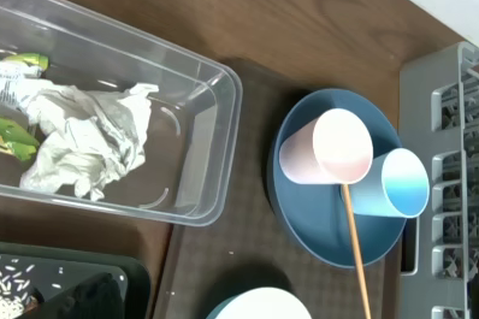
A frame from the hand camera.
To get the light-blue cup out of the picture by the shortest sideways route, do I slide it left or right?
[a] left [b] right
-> [b]
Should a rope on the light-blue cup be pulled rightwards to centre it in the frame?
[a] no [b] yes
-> [a]
